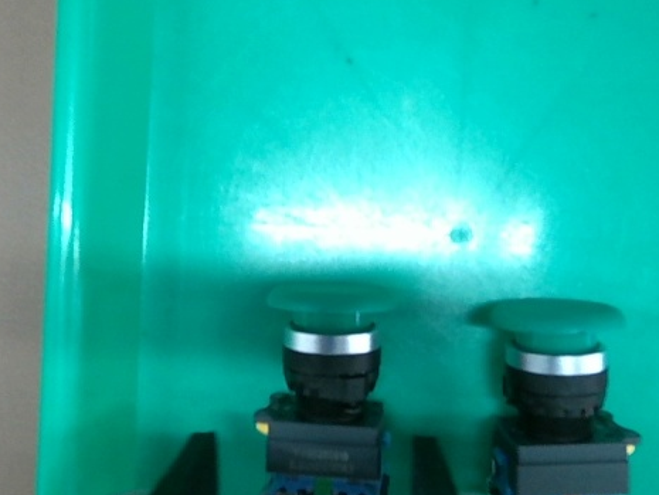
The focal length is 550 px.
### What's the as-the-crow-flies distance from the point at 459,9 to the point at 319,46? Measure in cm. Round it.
It comes to 5 centimetres.

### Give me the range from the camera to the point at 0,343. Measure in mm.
191 millimetres from the camera.

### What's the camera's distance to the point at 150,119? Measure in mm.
It's roughly 188 millimetres from the lens.

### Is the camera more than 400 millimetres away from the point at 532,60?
No

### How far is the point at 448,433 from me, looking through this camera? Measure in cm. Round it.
Around 18 centimetres.

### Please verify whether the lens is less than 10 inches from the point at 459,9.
Yes

